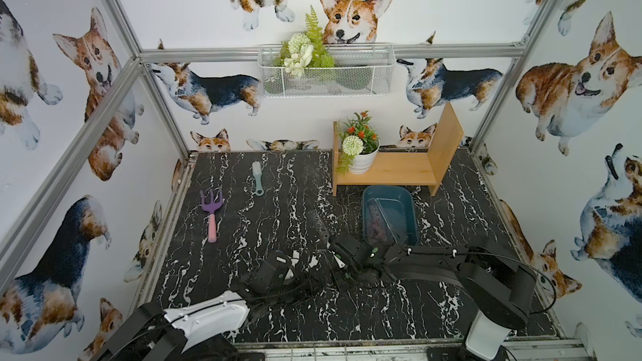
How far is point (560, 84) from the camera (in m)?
0.853
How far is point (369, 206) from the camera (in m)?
1.062
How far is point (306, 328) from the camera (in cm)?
82.1
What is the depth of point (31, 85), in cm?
58.6
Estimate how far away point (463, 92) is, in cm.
109.3
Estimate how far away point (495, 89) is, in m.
1.076
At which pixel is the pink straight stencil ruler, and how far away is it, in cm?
(379, 231), 99.8 cm
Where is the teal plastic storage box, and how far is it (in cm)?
(389, 212), 105.6 cm
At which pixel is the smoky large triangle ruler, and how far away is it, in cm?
(382, 230), 99.8 cm
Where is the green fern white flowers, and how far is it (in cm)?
(302, 51), 80.5 cm
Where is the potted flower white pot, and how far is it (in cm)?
(359, 144), 93.4 cm
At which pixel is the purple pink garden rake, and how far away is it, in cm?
(212, 230), 99.6 cm
